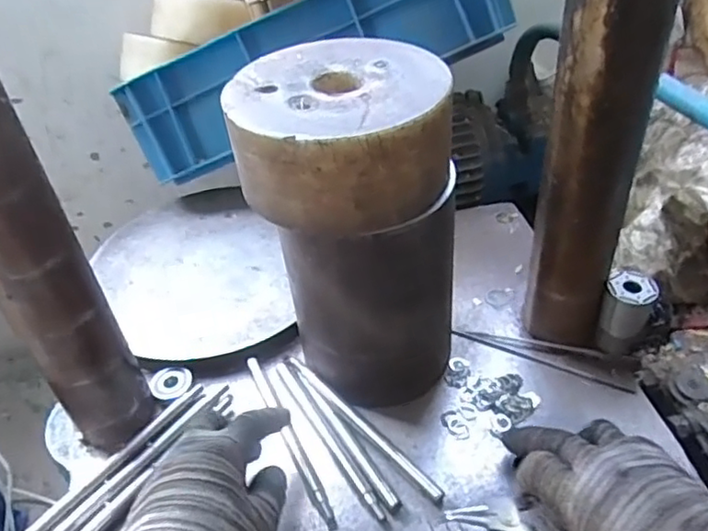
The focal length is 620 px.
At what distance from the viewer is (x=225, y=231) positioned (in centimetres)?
67.4

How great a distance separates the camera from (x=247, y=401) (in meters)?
0.525

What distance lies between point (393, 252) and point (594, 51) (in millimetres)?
173

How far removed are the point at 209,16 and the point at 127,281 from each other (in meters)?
0.346

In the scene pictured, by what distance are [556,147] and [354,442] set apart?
0.266 m

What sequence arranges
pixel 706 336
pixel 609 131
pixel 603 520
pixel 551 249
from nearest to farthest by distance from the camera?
pixel 603 520 < pixel 609 131 < pixel 551 249 < pixel 706 336

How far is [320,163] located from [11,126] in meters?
0.181

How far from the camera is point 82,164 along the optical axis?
101.3 cm

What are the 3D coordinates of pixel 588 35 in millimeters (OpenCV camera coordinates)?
(142, -139, 373)

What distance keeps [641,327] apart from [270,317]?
318 mm

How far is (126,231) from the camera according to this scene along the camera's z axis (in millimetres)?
699

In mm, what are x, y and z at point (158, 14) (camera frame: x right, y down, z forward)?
(-243, -313, 770)

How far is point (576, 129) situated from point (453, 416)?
0.239 m

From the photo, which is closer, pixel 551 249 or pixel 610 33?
pixel 610 33

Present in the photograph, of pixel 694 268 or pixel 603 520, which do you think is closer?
pixel 603 520

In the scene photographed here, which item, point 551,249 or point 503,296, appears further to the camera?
point 503,296

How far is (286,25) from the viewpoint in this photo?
0.652 metres

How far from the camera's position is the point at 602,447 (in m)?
0.394

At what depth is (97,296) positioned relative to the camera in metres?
0.448

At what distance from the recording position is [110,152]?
3.228ft

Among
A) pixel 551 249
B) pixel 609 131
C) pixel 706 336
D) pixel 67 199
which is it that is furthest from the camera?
pixel 67 199

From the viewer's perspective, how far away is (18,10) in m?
0.857

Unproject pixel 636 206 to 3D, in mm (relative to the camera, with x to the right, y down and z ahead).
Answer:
(321, -67, 702)
